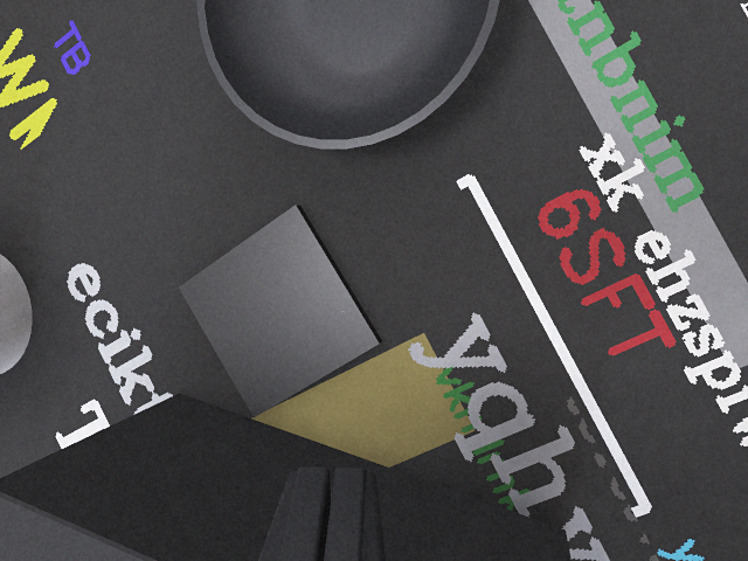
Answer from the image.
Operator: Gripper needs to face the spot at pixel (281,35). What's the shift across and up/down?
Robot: Left by 32 millimeters, up by 73 millimeters.
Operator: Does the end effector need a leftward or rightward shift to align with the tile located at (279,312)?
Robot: Left.
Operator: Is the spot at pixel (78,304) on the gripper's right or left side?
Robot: Left.
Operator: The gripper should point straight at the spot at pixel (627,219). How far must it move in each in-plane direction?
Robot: Right by 91 millimeters, up by 17 millimeters.
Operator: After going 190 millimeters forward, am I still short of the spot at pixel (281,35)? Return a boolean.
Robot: False
